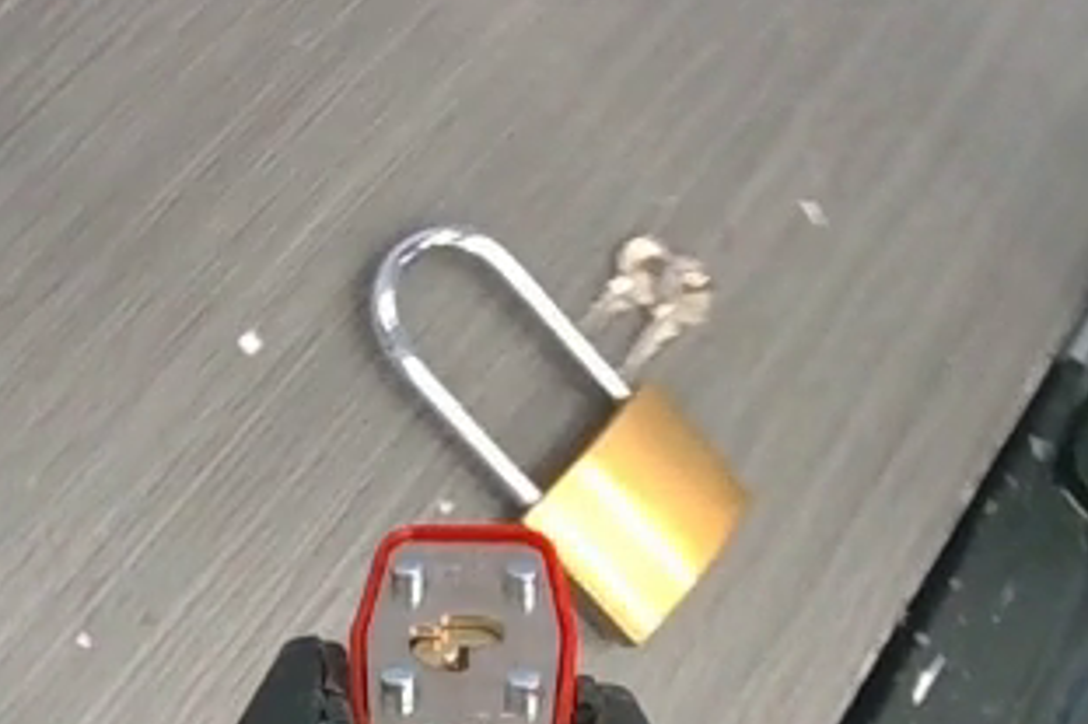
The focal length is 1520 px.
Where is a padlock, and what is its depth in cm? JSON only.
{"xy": [641, 501], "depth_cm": 38.7}
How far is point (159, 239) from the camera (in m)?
0.352
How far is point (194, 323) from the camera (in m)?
0.353
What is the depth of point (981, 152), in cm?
49.6
